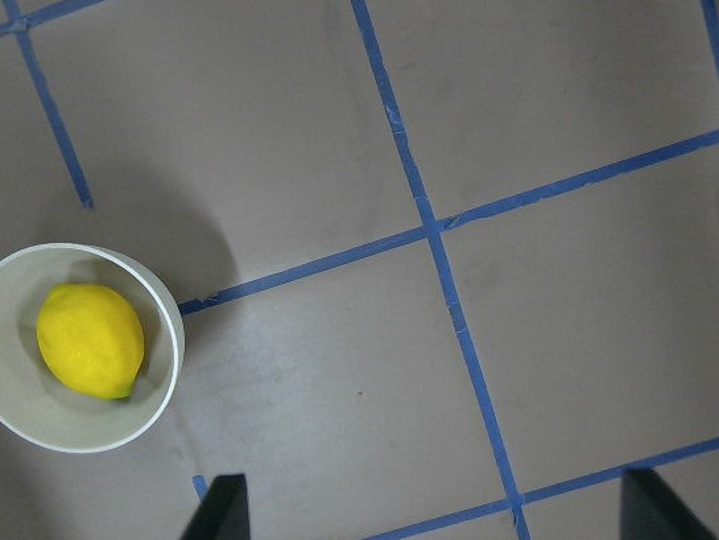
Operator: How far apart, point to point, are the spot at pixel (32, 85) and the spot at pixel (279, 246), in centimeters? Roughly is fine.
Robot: 22 centimeters.
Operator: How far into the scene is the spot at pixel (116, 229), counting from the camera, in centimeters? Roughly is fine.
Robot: 48 centimeters.
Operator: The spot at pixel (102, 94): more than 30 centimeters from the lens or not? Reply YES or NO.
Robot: YES.
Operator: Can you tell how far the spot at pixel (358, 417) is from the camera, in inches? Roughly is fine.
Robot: 20 inches.
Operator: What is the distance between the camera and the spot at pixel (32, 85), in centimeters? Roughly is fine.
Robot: 47 centimeters.
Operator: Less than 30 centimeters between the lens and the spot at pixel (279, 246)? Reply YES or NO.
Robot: NO.
